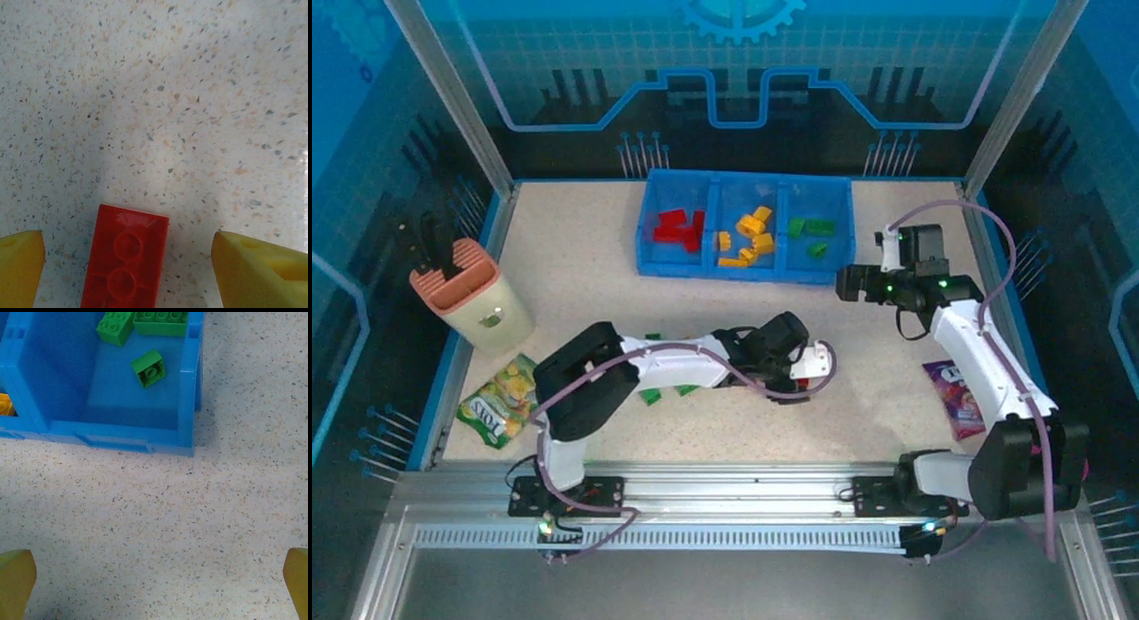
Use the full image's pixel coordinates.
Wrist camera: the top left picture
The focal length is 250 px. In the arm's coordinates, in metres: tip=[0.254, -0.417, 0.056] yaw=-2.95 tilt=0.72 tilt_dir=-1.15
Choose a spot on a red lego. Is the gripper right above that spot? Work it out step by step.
Red lego: at (124, 263)
Where the gripper would land: (134, 240)
Offset right in the picture ≈ -0.004 m
Offset up in the picture ≈ -0.010 m
Picture right, in the arm's axes = (cos(yaw), sin(yaw)) = (cos(-2.95), sin(-2.95)) = (-0.982, -0.190)
Picture up, in the arm's axes = (-sin(yaw), cos(yaw)) = (0.190, -0.982)
Move = offset right * picture right + offset up * picture up = -0.004 * (-0.982, -0.190) + (-0.010) * (0.190, -0.982) = (0.002, 0.011) m
New position = tip + move = (0.254, -0.417) + (0.002, 0.011) = (0.256, -0.406) m
Length of the move = sqrt(0.002^2 + 0.011^2) = 0.011 m
Lined up (within 0.02 m)? 0.011 < 0.02, so yes
